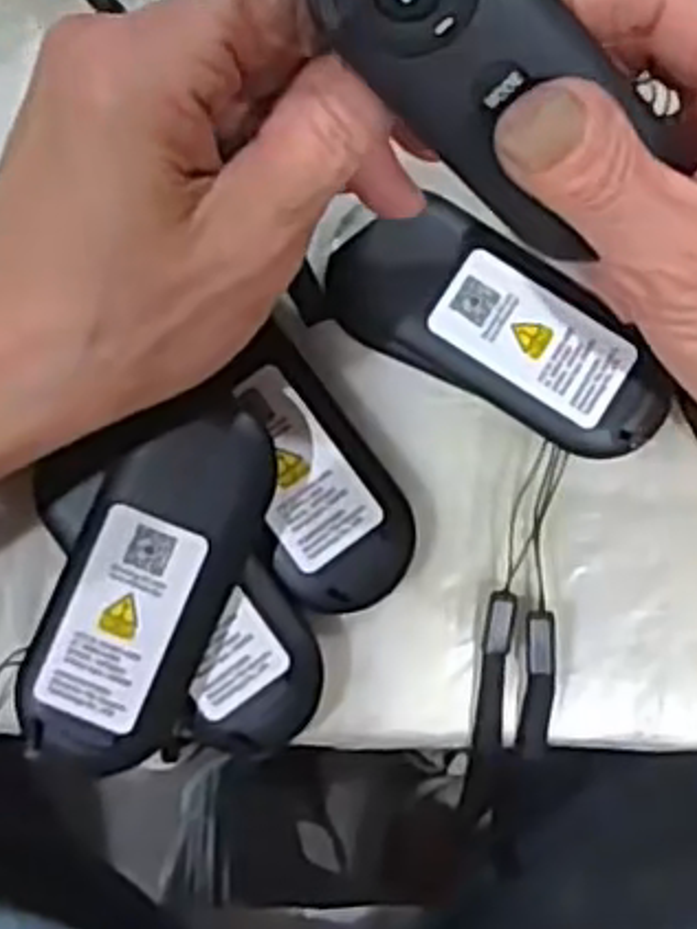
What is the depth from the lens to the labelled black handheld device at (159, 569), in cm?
30.6
